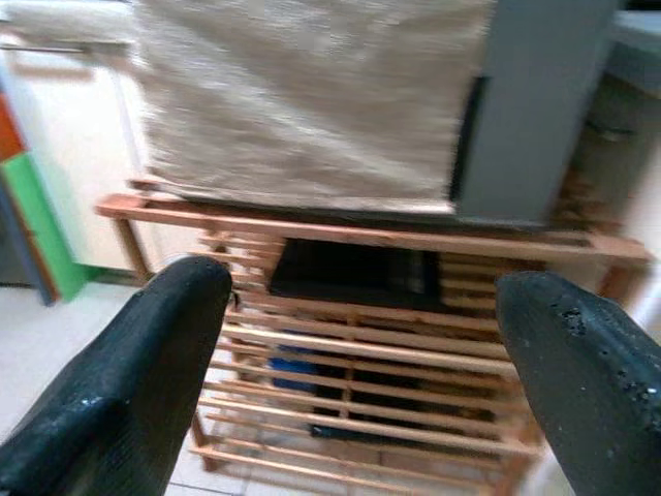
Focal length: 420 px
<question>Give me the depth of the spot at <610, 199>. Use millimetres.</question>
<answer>493 mm.</answer>
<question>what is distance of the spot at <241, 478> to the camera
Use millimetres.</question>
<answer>827 mm.</answer>
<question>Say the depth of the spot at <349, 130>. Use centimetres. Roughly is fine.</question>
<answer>40 cm.</answer>
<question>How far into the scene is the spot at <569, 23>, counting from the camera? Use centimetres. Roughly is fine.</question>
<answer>33 cm.</answer>
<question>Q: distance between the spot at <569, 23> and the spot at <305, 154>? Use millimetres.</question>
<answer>248 mm.</answer>
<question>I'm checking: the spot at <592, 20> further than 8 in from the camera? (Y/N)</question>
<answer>Y.</answer>
